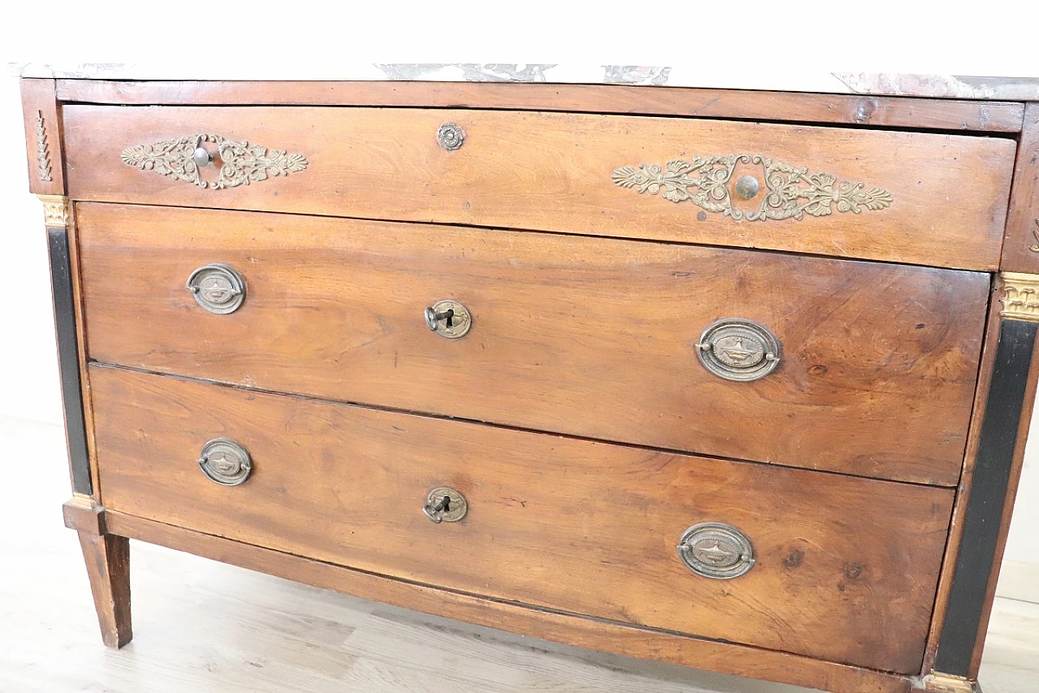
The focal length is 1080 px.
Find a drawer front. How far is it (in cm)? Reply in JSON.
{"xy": [564, 178], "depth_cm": 116.4}
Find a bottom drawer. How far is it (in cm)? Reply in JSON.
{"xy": [539, 516], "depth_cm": 127.2}
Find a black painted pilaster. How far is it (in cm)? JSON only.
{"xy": [70, 359], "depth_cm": 143.6}
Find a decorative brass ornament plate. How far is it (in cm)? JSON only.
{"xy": [778, 184], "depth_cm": 110.7}
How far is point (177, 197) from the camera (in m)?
1.321
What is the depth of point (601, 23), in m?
1.793
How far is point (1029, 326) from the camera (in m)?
1.074
